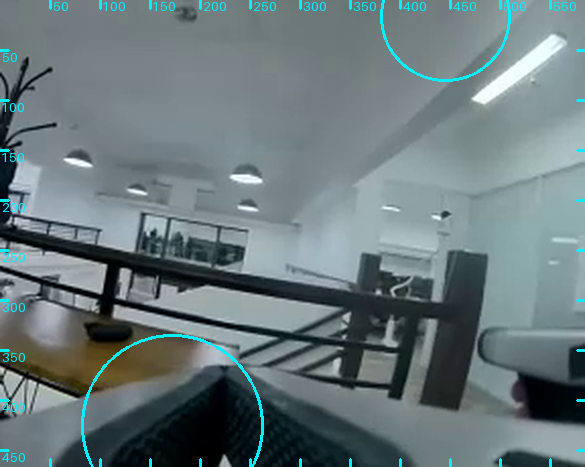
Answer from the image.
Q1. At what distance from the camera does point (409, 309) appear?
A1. The camera is 1.42 m from point (409, 309).

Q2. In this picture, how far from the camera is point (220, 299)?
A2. Its depth is about 2.70 m.

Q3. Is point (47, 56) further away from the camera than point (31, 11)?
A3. yep

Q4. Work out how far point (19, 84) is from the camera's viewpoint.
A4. Close to 0.85 m.

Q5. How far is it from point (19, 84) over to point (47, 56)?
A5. Best guess: 3.66 m.

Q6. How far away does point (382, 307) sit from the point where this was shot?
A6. Maybe 1.40 m.

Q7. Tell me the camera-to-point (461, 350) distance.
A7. Somewhere near 1.50 m.

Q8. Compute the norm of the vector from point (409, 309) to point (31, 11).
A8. Around 4.65 m.

